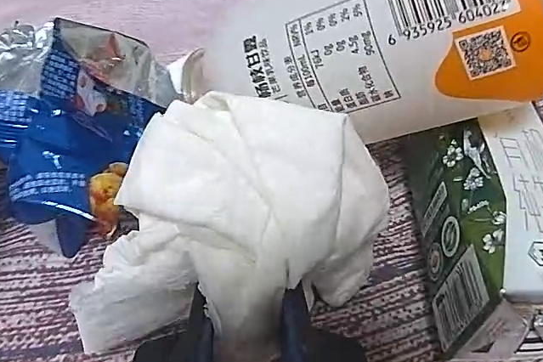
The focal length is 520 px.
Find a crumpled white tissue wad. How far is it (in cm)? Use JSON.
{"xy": [257, 178], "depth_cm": 12.1}
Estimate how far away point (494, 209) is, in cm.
13.5
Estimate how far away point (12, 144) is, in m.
0.166
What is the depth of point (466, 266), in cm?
13.5
